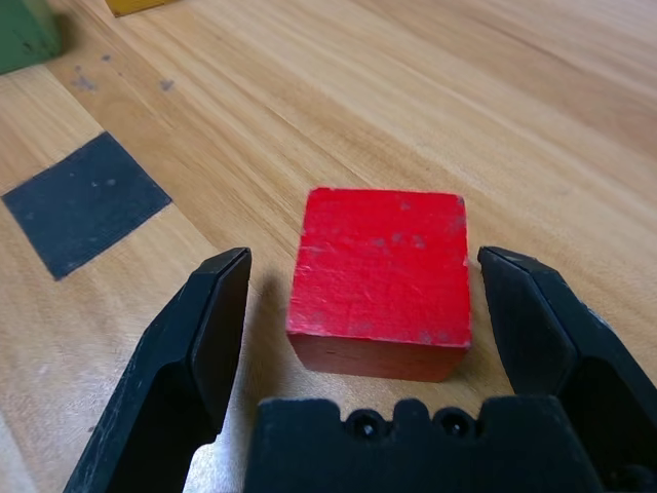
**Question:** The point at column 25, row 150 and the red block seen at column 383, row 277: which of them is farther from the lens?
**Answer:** point at column 25, row 150

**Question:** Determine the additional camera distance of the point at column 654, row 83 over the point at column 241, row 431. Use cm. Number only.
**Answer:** 5.6

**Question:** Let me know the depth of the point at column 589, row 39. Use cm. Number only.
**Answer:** 18.3

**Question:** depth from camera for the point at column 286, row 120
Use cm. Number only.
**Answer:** 16.9

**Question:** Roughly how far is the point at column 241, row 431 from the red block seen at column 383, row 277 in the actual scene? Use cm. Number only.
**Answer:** 6.1

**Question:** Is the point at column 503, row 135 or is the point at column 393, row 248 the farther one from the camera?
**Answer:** point at column 503, row 135

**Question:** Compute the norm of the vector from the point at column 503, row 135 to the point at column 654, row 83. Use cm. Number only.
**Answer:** 7.1

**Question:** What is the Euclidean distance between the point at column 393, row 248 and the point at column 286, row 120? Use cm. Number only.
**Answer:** 10.1

